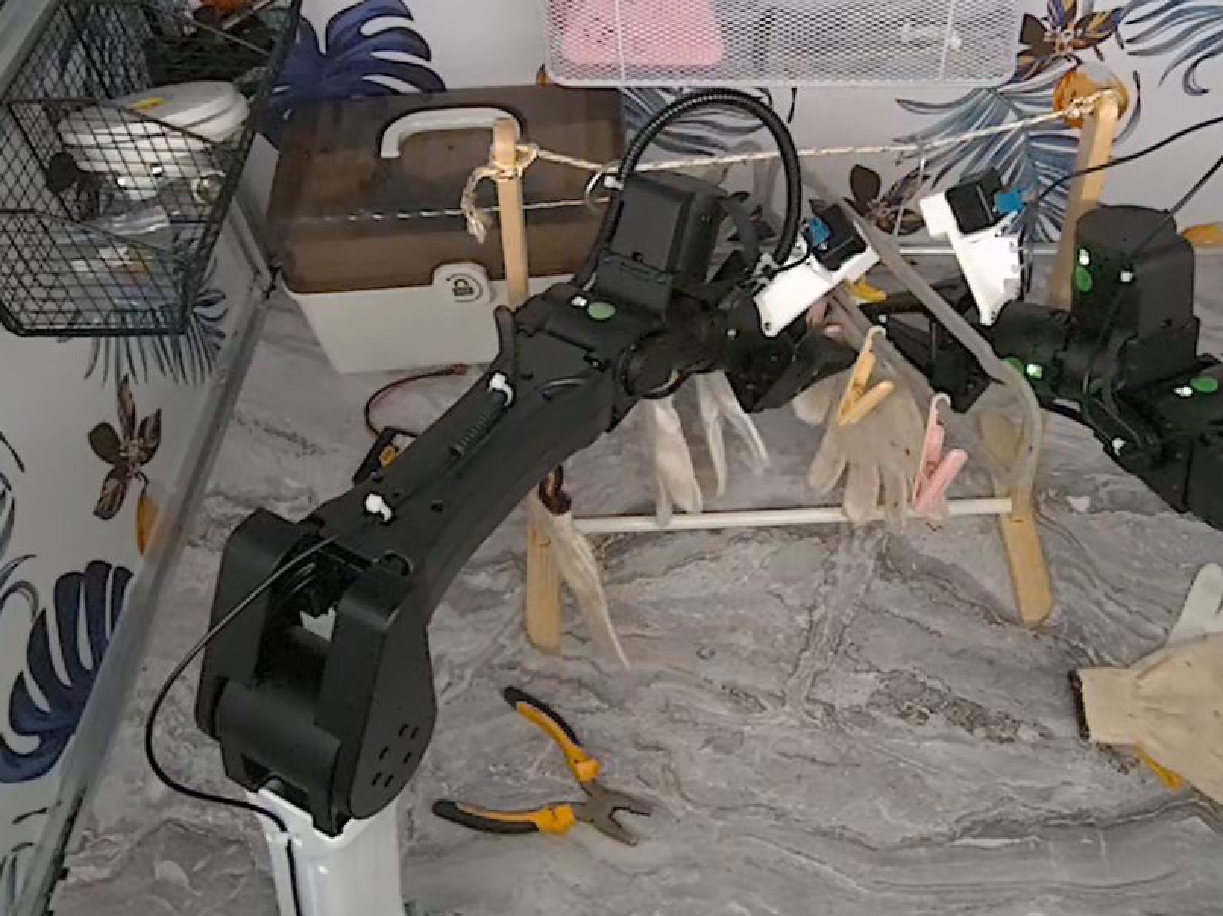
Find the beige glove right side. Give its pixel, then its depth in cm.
(1220, 707), 90.4 cm
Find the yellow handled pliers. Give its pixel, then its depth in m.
(595, 803), 0.858 m
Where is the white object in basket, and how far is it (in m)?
(161, 135), 0.811 m
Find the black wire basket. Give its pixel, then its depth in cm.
(81, 173), 84.6 cm
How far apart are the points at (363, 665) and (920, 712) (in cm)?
55.3
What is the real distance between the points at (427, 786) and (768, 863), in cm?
27.1
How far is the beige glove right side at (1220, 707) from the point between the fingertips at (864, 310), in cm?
43.9
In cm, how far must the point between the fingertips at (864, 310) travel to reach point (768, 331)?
8.5
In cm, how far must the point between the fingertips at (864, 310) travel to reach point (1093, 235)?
19.4
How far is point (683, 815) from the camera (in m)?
0.868
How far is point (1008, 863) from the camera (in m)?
0.844
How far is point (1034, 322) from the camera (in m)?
0.721
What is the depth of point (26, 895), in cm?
87.5
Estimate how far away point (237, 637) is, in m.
0.502
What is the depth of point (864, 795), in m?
0.874
